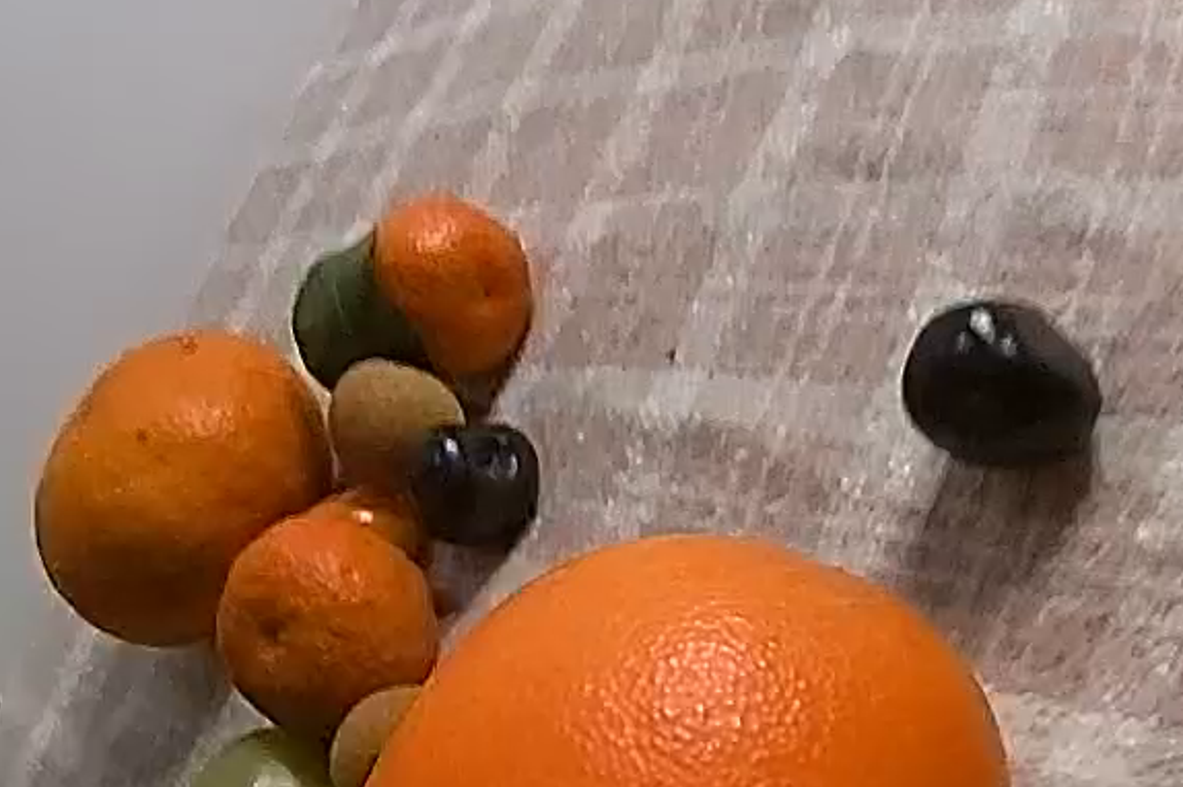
The real-world width of the small dark fruit seen at (1002, 390) is close to 25 mm.
The small dark fruit seen at (1002, 390) lies at a distance from the grape seen at (268, 781) of about 141 mm.
Seen from the camera, the grape seen at (268, 781) lies at a depth of 214 mm.
